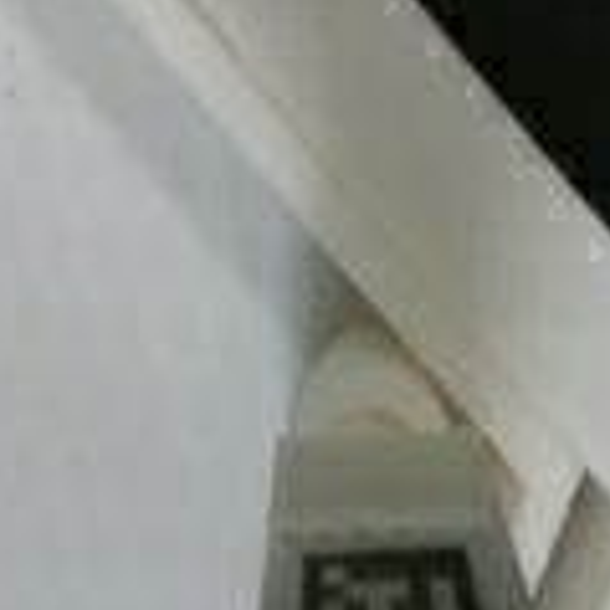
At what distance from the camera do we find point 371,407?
0.146 meters

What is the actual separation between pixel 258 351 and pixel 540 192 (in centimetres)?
5.9

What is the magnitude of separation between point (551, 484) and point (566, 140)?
0.138 feet

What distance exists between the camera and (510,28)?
0.500ft

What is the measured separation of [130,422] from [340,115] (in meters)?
0.062

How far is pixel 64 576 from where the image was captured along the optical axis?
16.8 cm

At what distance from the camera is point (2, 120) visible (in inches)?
6.42

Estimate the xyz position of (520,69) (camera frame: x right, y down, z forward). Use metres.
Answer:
(0.041, -0.025, 0.153)

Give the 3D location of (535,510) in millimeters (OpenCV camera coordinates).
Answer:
(38, 19, 132)

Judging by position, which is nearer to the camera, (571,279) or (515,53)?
(571,279)

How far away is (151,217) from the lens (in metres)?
0.161

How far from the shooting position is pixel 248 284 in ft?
0.523

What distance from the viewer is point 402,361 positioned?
146 millimetres

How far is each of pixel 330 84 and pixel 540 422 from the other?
1.81 inches

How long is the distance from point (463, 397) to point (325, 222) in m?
0.028

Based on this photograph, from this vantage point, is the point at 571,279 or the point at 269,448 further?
the point at 269,448

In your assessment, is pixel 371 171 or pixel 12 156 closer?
pixel 371 171

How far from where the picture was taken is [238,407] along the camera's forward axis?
0.530ft

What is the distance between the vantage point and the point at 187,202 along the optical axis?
0.160 metres

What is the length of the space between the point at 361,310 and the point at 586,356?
0.148 ft

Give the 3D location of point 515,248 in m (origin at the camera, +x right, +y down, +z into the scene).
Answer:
(0.034, -0.005, 0.128)
